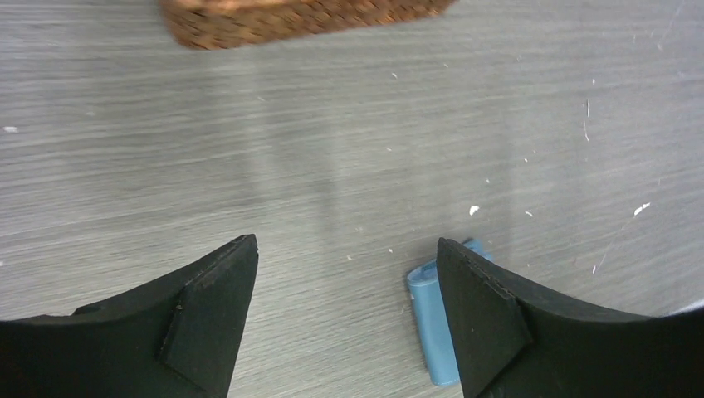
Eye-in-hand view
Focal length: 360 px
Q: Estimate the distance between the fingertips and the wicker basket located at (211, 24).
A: 11.4 centimetres.
